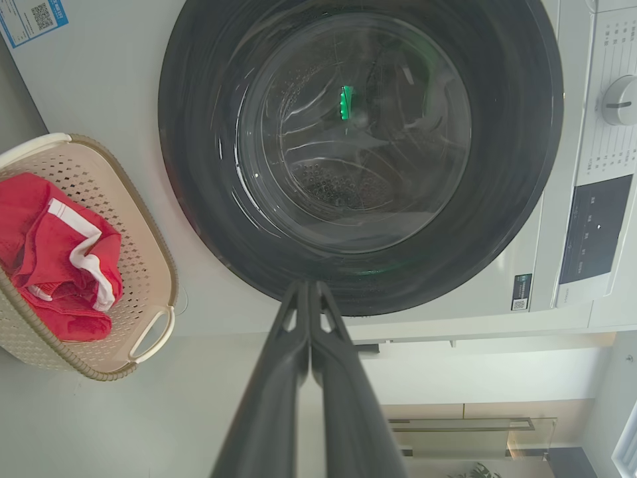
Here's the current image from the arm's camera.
What is the depth value of the point at column 335, row 187, in millimeters? Roughly is fine.
418 mm
What is the depth value of the point at column 562, row 245, in millimeters? Roughly is fine.
410 mm
What is the depth value of the point at column 78, row 43, in millimeters? Roughly is fine.
343 mm
What is the depth value of the point at column 105, row 83, in millimeters? Roughly is fine.
363 mm
What is the depth value of the point at column 384, row 237, in millimeters? Roughly is fine.
417 mm
